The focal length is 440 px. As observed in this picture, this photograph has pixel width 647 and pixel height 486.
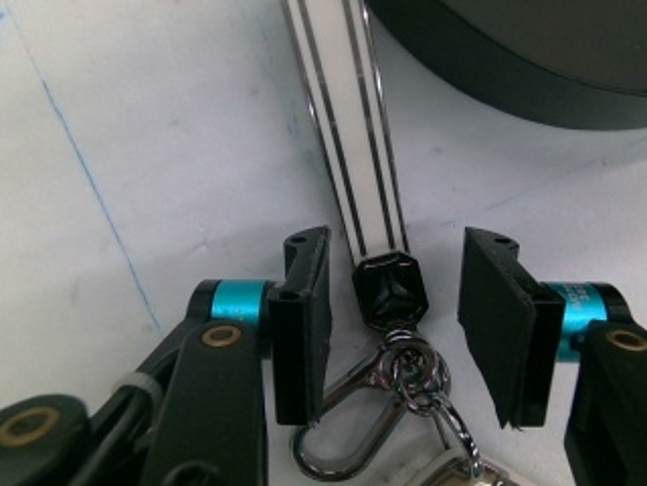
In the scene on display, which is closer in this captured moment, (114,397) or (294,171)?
(114,397)

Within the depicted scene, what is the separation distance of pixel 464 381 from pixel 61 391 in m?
0.10

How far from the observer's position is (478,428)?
11.3cm

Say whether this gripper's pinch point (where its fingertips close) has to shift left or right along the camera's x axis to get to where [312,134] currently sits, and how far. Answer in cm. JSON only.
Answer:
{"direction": "left", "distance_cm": 2.0}

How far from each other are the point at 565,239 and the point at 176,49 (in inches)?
4.38

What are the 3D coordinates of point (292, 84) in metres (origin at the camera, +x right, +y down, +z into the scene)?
(-0.008, -0.040, 0.113)

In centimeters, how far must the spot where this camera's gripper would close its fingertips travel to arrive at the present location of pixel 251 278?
3.6

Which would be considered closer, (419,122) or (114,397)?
(114,397)

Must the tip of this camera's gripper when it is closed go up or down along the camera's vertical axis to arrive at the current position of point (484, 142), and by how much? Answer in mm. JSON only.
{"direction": "up", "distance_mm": 33}

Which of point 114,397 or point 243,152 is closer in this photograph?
point 114,397

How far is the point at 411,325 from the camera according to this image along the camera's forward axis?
0.11 meters

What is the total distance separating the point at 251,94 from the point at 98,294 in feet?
0.21

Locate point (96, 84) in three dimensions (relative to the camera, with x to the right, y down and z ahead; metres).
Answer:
(-0.058, -0.040, 0.115)

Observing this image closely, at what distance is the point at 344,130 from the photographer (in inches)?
3.85

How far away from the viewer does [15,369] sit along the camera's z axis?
4.66 inches

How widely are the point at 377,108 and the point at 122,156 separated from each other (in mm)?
66

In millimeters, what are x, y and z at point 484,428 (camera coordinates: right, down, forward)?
(43, 49, 113)

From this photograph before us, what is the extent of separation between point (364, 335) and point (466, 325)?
0.085ft

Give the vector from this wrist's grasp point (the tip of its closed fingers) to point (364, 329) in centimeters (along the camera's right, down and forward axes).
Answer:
(-0.7, 1.5, 0.1)

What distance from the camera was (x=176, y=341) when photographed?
74 mm

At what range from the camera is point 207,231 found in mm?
115

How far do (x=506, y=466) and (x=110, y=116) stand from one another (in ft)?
0.45

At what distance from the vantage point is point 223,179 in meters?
0.11

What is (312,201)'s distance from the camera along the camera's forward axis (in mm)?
113

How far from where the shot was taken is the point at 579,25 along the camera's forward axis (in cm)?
10.8
